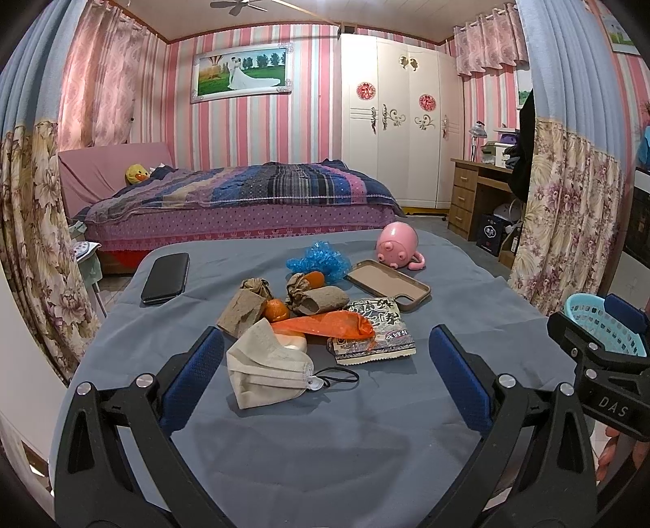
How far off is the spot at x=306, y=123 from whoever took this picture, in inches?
113.5 inches.
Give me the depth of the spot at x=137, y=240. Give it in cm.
122.2 centimeters.
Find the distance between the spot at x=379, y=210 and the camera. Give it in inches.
52.6 inches.
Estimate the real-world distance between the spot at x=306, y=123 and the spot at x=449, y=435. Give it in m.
3.324 meters.
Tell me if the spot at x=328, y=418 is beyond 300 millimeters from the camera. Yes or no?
No.
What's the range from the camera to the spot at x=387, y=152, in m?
2.565 meters.
